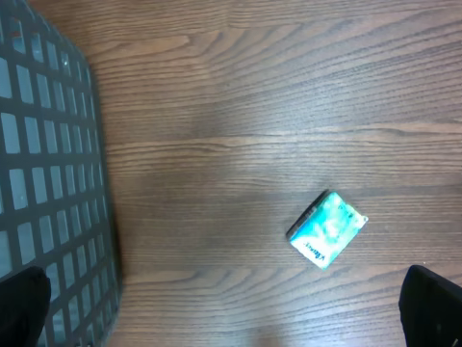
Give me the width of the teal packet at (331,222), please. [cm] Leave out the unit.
7.3
